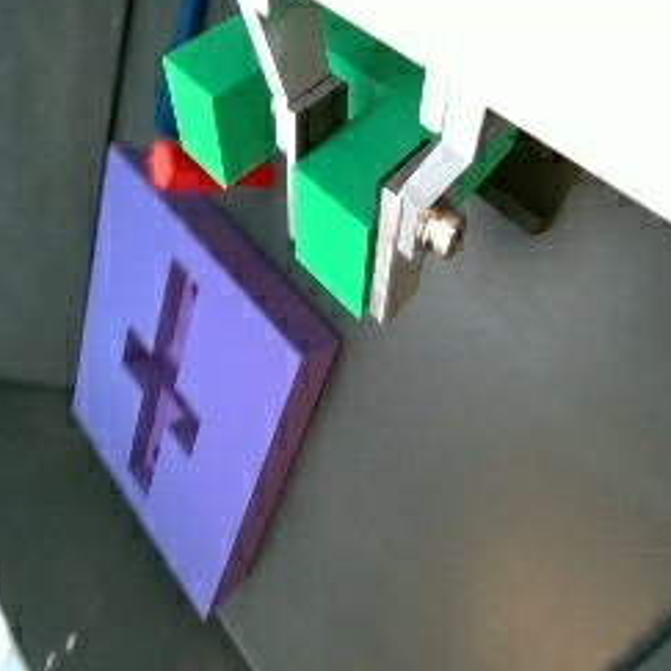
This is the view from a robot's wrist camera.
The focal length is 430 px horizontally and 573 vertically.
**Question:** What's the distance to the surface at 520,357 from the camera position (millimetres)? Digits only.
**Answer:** 264

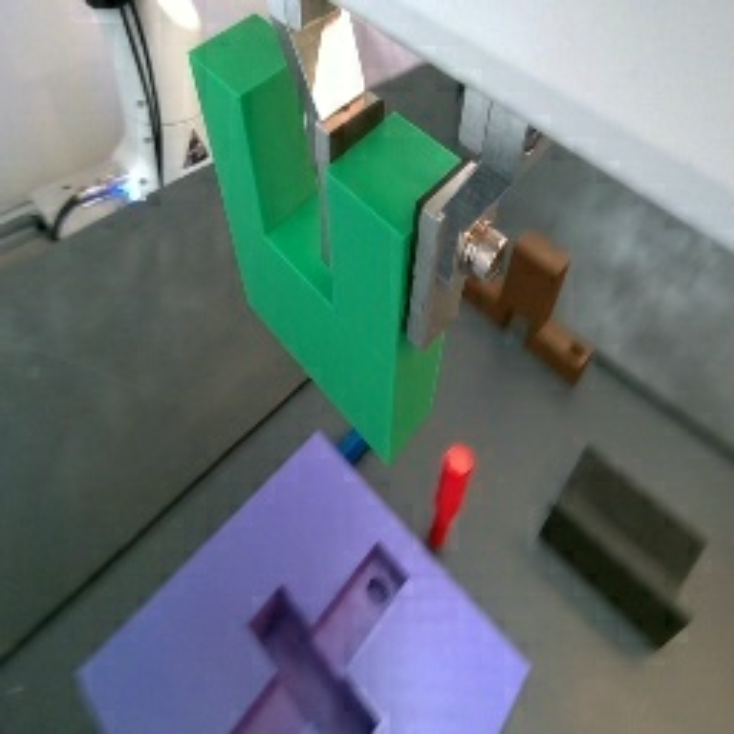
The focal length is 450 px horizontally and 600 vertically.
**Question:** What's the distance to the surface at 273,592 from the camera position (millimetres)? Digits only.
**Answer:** 348

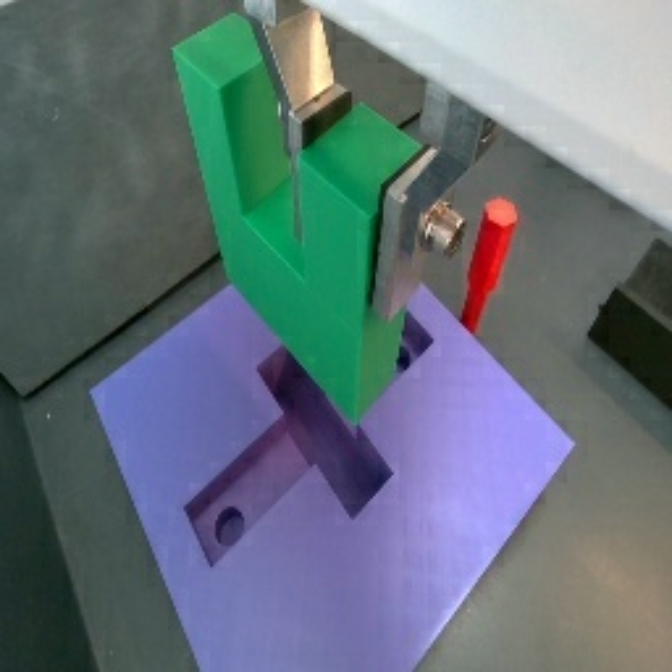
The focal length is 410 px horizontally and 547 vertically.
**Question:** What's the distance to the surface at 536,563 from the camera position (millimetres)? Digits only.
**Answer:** 275

